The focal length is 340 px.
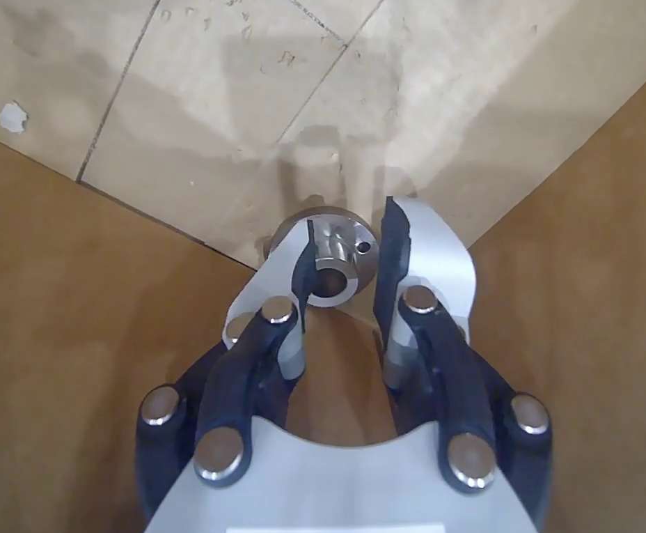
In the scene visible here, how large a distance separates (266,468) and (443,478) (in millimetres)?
31

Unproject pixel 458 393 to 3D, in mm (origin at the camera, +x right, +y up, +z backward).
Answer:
(27, -26, -70)

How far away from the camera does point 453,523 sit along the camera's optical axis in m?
0.05

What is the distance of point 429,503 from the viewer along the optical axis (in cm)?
5.7

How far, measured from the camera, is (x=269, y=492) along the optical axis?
60 mm

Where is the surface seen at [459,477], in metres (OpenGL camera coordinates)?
(0.022, -0.035, -0.056)

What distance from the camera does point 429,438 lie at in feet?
0.21

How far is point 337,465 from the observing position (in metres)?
0.06

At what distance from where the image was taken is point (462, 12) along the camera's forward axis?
12.5 cm

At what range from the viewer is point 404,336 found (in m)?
0.09

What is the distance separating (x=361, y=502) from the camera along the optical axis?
5.8 cm

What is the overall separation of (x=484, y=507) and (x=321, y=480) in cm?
2.7

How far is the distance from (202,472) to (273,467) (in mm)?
11

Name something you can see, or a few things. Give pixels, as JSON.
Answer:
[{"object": "metal ring", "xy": [339, 254]}]
